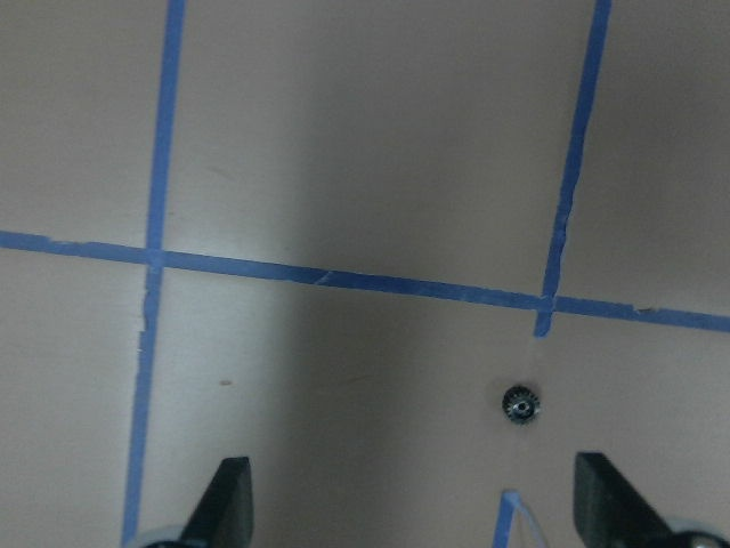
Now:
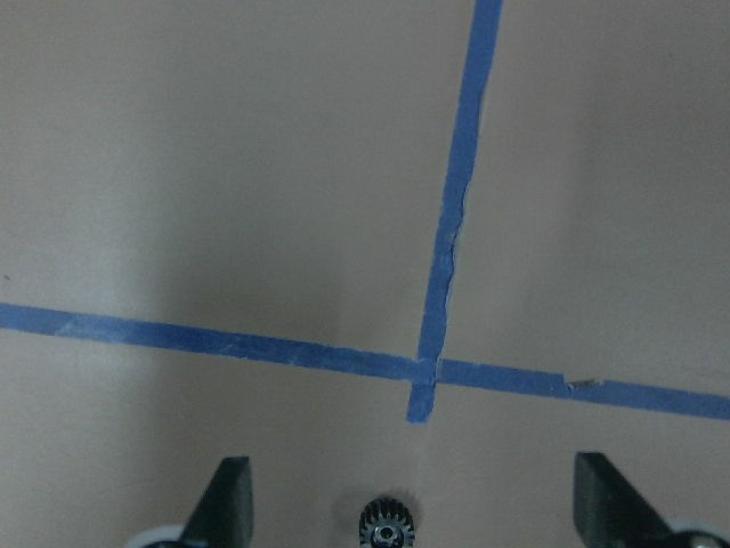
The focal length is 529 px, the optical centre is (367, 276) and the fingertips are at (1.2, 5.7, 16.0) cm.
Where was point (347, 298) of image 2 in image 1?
[498, 258]
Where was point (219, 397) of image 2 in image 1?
[417, 323]
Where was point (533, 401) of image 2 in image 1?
[613, 322]
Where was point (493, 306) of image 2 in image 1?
[589, 262]
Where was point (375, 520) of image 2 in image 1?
[514, 398]
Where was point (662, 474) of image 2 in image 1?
[695, 369]
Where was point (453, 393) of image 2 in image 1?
[563, 318]
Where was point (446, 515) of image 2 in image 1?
[557, 396]
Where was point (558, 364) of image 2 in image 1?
[630, 298]
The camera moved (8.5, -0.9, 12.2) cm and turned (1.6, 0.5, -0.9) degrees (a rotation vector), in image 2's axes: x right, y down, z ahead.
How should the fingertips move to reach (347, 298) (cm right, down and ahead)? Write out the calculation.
Match in image 1: (498, 258)
Lens distortion: small
With the camera's turn undone = (498, 258) rotated by (-1.6, -0.5, 0.9) degrees = (493, 275)
Parallax in x = 493 - 347 = 146 px
Pixels from centre = 493 - 367 = 126 px
Depth = (focal length × move right - pixels from centre × move ahead) / parallax = (529 × 8.5 - 126 × 12.2) / 146 = (4496.5 - 1537.2) / 146 = 2959.3 / 146 = 20.3 cm
Right of the camera = (x - centre x) × depth / focal length = (347 - 367) × 20.3 / 529 = -0.8 cm
Down from the camera = (y - centre y) × depth / focal length = (298 - 276) × 20.3 / 529 = 0.8 cm
Offset = (right, down, depth) - fingertips = (-0.8, 0.8, 20.3) - (1.2, 5.7, 16.0) = (-2.0, -4.9, 4.3) cm
Between the fingers? no
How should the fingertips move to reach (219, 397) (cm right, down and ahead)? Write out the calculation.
Match in image 1: (417, 323)
Lens distortion: small
With the camera's turn undone = (417, 323) rotated by (-1.6, -0.5, 0.9) degrees = (412, 339)
Parallax in x = 412 - 219 = 193 px
Pixels from centre = 412 - 367 = 45 px
Depth = (focal length × move right - pixels from centre × move ahead) / parallax = (529 × 8.5 - 45 × 12.2) / 193 = (4496.5 - 549) / 193 = 3947.5 / 193 = 20.5 cm
Right of the camera = (x - centre x) × depth / focal length = (219 - 367) × 20.5 / 529 = -5.7 cm
Down from the camera = (y - centre y) × depth / focal length = (397 - 276) × 20.5 / 529 = 4.7 cm
Offset = (right, down, depth) - fingertips = (-5.7, 4.7, 20.5) - (1.2, 5.7, 16.0) = (-6.9, -1.0, 4.5) cm
Between the fingers? no
